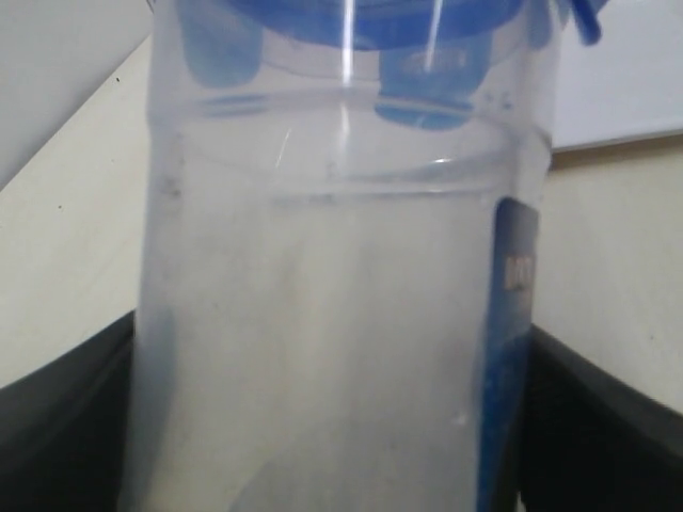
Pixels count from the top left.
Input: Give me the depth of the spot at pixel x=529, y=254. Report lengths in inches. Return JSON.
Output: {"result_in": 8.4}
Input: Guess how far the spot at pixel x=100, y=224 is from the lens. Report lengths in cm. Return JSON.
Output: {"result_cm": 34.1}
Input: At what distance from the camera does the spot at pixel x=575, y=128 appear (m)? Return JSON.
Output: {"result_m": 0.260}
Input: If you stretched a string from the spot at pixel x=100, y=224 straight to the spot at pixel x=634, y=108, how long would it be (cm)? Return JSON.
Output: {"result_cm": 31.3}
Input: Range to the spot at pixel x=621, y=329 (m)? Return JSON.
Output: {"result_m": 0.176}
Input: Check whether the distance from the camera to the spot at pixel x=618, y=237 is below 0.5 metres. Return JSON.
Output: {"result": true}
